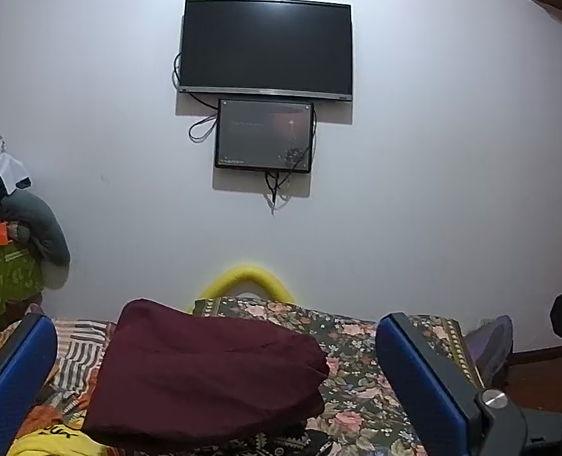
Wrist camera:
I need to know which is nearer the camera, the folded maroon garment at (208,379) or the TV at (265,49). folded maroon garment
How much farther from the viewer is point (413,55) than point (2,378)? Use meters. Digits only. 1.51
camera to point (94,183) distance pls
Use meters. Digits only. 1.60
